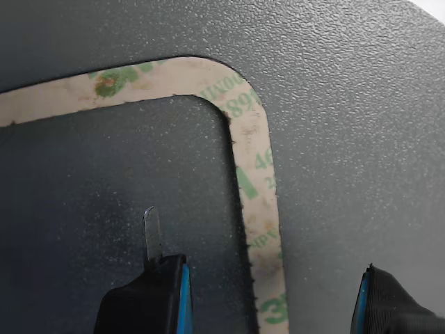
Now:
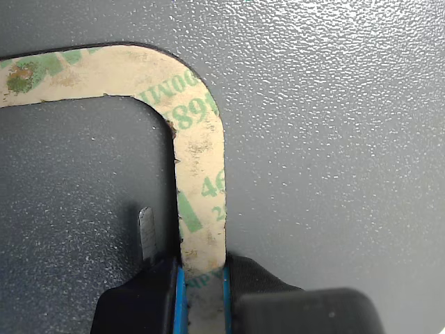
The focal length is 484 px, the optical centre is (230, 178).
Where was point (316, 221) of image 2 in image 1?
[332, 198]
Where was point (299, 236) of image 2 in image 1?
[318, 211]
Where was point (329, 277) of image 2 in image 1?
[347, 247]
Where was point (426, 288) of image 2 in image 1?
[434, 260]
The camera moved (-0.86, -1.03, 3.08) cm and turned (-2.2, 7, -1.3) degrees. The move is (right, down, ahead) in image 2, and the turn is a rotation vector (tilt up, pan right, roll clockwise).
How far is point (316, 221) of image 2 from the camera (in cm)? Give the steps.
In image 1: (332, 198)
Lens distortion: small
With the camera's turn undone = (332, 198) rotated by (2.2, -7, 1.3) degrees = (271, 181)
Shift in x = 271 - 316 = -45 px
Pixels from centre = 271 - 230 = 41 px
Depth = (focal length * move right - pixels from centre * move ahead) / shift = (484 * (-0.86) - 41 * 3.08) / (-45) = (-416.24 - 126.28) / (-45) = -542.52 / (-45) = 12.1 cm
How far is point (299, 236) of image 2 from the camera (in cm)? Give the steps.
In image 1: (318, 211)
Lens distortion: small
With the camera's turn undone = (318, 211) rotated by (2.2, -7, 1.3) degrees = (257, 193)
Shift in y = 193 - 236 = -43 px
Pixels from centre = 193 - 178 = 15 px
Depth = (focal length * move down - pixels from centre * move ahead) / shift = (484 * (-1.03) - 15 * 3.08) / (-43) = (-498.52 - 46.2) / (-43) = -544.72 / (-43) = 12.7 cm
